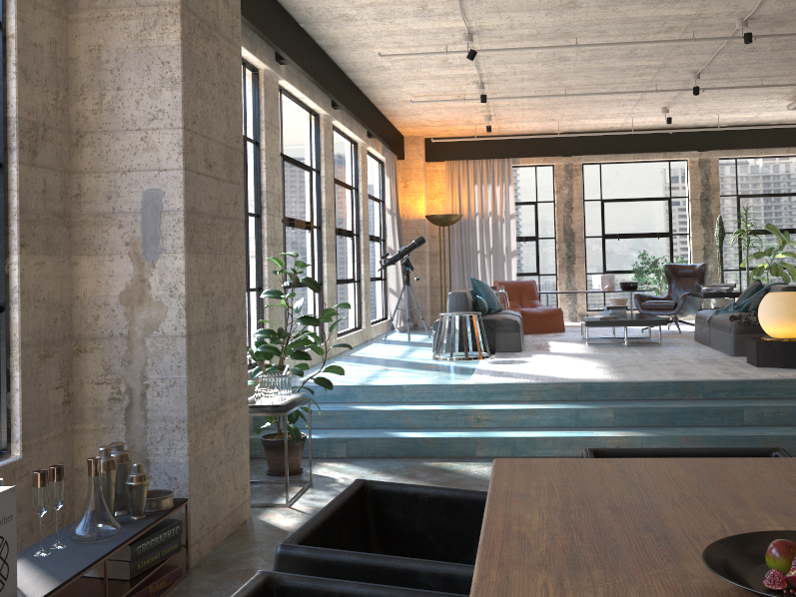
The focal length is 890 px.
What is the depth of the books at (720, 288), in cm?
1101.2
